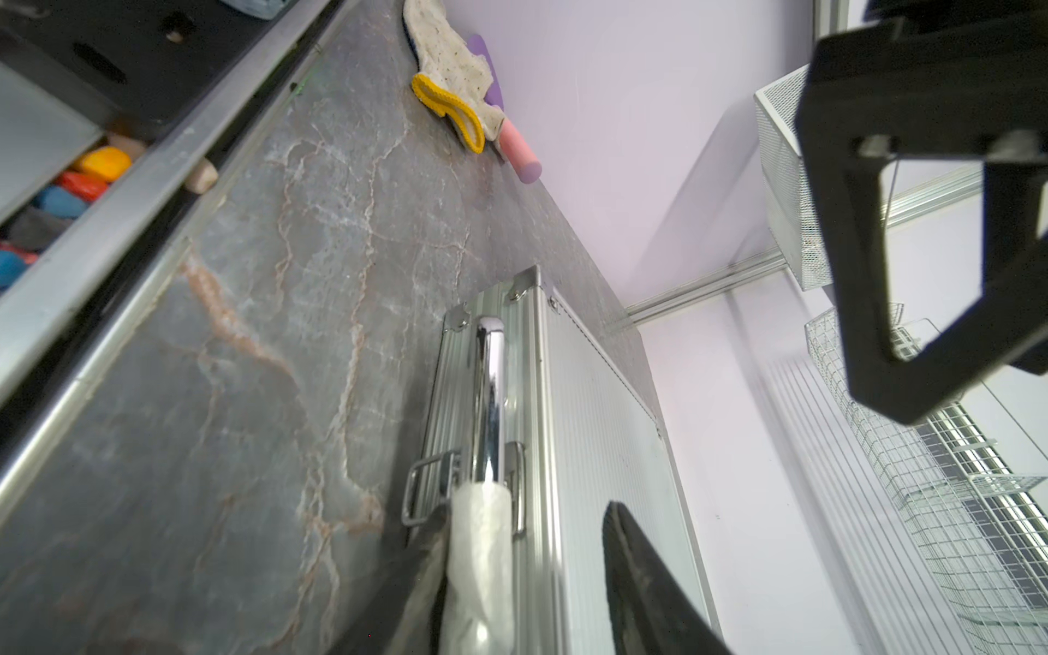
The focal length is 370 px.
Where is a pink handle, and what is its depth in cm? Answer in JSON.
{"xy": [518, 153], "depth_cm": 36.4}
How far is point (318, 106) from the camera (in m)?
0.181
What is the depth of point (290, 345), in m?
0.127
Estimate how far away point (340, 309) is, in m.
0.150
